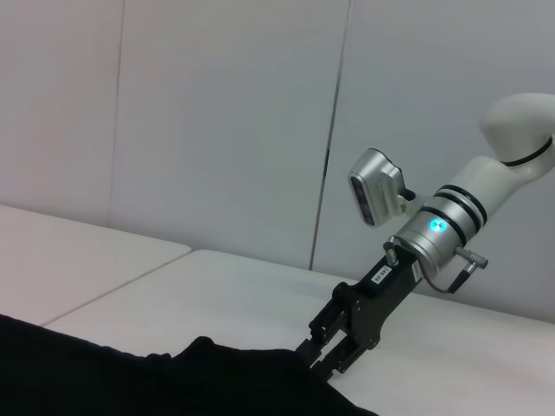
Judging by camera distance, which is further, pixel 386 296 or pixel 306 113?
pixel 306 113

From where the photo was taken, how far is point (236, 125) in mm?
860

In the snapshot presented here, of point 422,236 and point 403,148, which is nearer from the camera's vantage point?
point 422,236

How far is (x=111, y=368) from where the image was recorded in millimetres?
472

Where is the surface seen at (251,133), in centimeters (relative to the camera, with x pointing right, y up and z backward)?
(-3.4, 12.7, -85.6)

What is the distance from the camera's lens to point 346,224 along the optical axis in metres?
0.840

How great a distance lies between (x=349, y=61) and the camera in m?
0.796

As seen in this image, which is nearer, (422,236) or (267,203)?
(422,236)

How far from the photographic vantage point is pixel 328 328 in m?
0.493

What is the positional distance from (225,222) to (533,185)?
0.471 meters

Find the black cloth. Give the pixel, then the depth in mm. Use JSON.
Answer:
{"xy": [131, 381], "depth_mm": 454}

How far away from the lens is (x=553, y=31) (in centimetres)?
71.8

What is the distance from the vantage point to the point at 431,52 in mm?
763

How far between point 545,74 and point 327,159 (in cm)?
32.1

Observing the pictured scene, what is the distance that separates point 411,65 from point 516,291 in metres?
0.362

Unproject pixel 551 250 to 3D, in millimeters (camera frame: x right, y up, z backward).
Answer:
(394, -56, -754)

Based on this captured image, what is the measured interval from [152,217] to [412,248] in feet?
1.779

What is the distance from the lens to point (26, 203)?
99.2 cm
